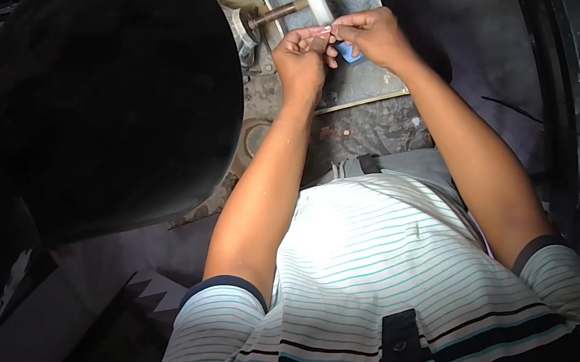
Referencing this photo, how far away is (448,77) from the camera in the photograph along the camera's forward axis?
1111mm

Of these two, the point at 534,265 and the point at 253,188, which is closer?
the point at 534,265

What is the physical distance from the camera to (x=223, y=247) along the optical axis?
36.1 cm

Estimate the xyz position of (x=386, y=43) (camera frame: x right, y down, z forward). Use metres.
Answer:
(0.121, -0.185, 0.357)

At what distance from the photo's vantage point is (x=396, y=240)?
0.296 meters

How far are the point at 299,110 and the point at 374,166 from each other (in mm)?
162

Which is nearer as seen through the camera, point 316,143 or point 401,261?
point 401,261

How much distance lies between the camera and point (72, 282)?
208.4 cm

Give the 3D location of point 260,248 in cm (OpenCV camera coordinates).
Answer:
(-3.6, 8.3, 37.0)

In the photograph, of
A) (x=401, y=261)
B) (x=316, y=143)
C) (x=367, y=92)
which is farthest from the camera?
(x=316, y=143)

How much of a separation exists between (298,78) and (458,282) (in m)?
0.325

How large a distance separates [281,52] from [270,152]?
0.500 ft

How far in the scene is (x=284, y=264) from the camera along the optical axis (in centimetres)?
32.1

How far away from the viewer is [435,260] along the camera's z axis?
0.254 m

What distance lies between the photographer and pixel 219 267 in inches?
13.75

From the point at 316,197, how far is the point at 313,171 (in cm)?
24.8

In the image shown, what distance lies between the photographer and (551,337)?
0.459 feet

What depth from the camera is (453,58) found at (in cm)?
108.5

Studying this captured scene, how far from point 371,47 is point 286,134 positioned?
0.168m

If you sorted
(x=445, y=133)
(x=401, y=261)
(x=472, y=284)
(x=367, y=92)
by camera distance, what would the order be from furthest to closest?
(x=367, y=92)
(x=445, y=133)
(x=401, y=261)
(x=472, y=284)

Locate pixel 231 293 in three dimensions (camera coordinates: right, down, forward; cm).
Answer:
(-6.3, 11.7, 30.4)

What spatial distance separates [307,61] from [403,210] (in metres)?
0.241
